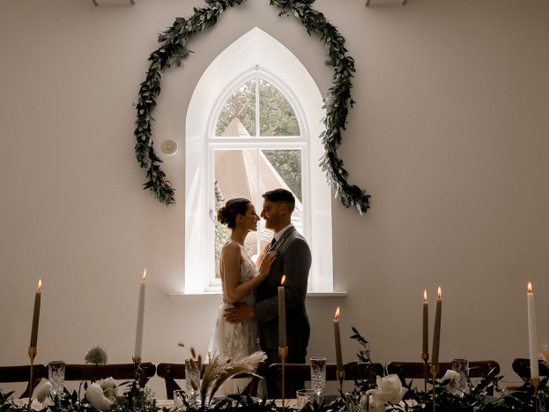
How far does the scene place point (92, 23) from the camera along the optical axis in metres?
4.53

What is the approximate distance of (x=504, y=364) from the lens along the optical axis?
429 centimetres

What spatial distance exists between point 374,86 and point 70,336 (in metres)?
2.80

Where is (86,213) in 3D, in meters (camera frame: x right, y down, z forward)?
(-1.34, 0.06, 4.38)

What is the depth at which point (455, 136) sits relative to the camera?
445 cm

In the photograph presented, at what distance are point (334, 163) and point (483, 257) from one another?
125cm

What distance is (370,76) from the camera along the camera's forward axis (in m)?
4.50

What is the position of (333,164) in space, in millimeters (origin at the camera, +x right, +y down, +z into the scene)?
(416, -292, 4338)

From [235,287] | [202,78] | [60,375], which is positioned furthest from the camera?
[202,78]

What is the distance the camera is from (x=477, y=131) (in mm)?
4461

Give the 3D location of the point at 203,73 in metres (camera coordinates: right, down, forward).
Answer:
(-0.52, -0.97, 4.52)

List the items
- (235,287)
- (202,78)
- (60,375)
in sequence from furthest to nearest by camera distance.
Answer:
(202,78)
(235,287)
(60,375)

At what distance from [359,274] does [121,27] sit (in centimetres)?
250

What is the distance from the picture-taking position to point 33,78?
4495 millimetres

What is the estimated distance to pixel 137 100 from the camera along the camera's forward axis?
446 centimetres

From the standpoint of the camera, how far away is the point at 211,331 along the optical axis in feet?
14.1

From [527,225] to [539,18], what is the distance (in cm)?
154

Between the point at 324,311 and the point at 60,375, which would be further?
the point at 324,311

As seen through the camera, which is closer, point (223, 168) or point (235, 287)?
point (235, 287)

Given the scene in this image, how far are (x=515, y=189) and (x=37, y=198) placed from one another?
11.2 ft

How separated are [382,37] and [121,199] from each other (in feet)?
7.32

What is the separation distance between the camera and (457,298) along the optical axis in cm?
435
